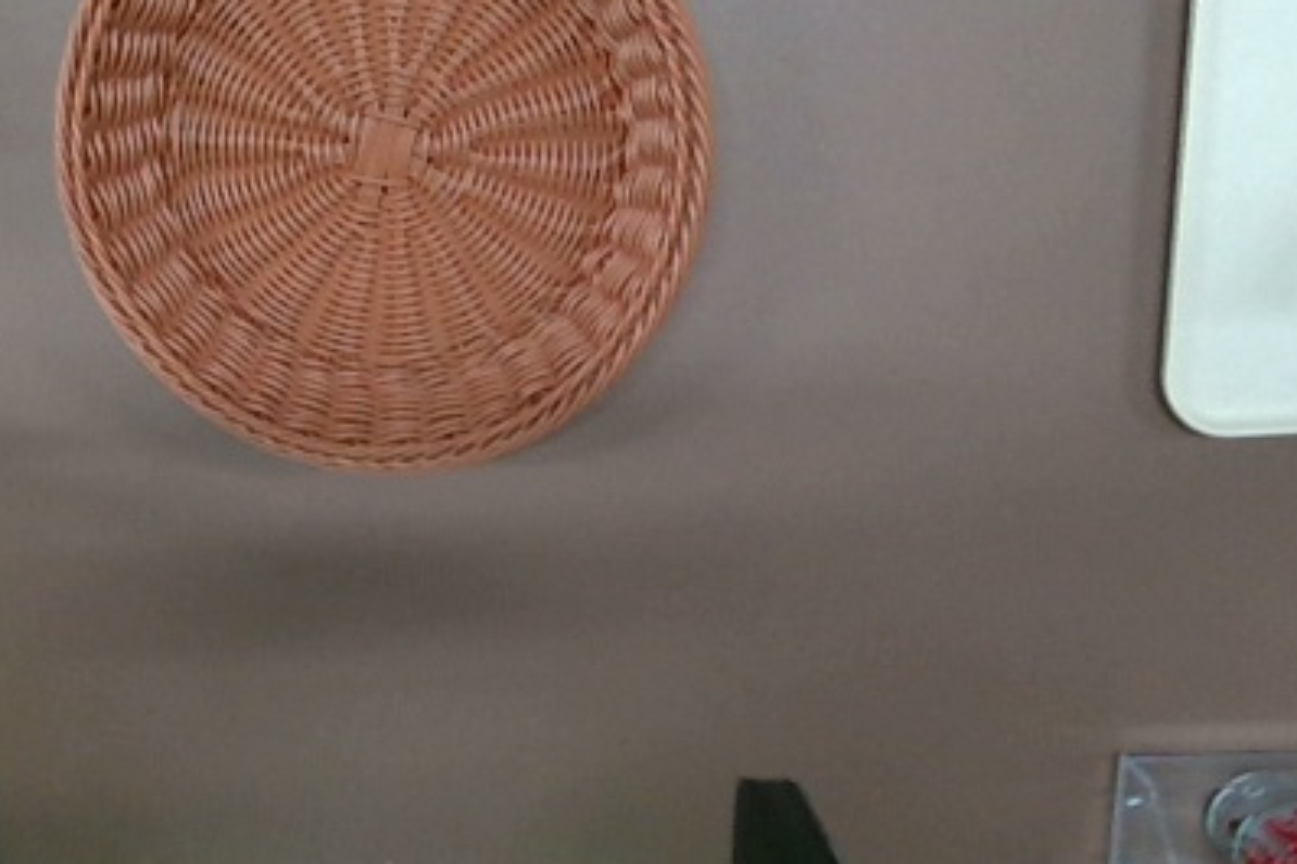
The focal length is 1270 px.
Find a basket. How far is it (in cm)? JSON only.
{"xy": [389, 125], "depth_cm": 60.1}
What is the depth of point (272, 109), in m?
0.603
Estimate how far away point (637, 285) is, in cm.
58.0
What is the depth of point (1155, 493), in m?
0.643
